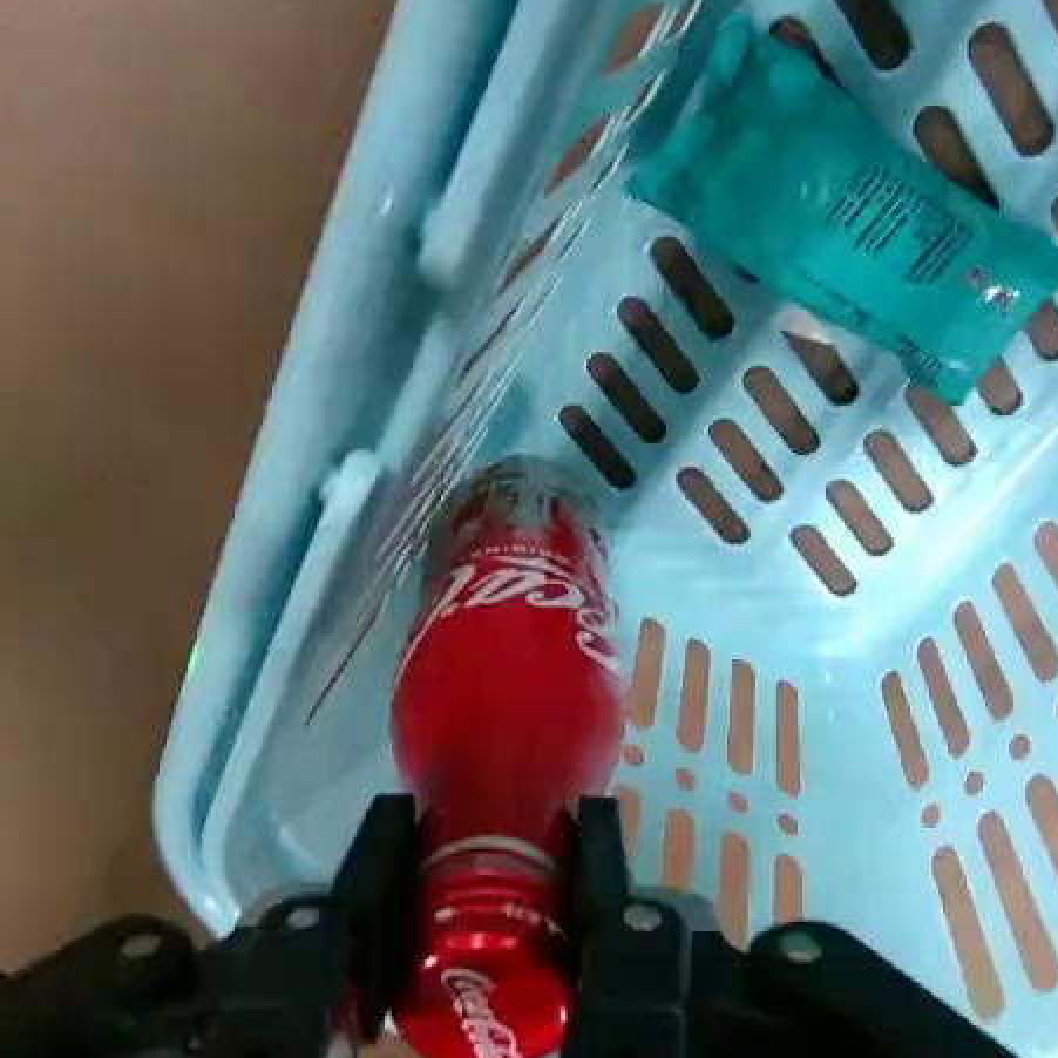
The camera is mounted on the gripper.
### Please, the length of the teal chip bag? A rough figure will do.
about 5 inches

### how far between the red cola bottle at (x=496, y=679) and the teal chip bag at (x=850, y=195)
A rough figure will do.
about 7 inches

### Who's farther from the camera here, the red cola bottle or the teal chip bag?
the teal chip bag

